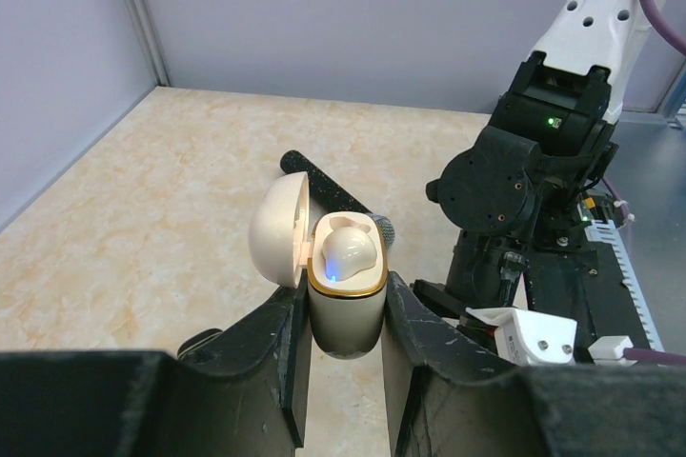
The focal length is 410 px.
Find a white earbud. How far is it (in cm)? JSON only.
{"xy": [348, 248], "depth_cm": 11.0}
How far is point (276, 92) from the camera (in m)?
0.901
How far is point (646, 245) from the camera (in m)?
0.538
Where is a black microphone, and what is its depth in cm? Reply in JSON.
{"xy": [328, 192], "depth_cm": 57.1}
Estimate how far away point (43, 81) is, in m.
0.640
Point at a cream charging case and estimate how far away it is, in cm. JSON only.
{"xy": [348, 300], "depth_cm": 10.5}
